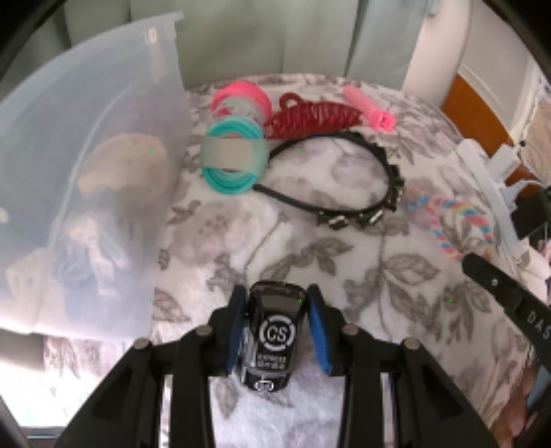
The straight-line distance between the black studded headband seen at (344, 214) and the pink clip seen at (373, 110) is 6.8 in.
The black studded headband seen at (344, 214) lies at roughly 6.3 in from the camera.
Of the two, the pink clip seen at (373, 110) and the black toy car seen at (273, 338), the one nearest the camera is the black toy car.
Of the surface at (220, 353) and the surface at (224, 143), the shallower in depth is the surface at (220, 353).
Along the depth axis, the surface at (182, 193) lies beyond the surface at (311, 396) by 3.2 in.
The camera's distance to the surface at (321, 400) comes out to 4.2 in.
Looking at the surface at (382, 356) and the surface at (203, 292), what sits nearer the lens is the surface at (382, 356).
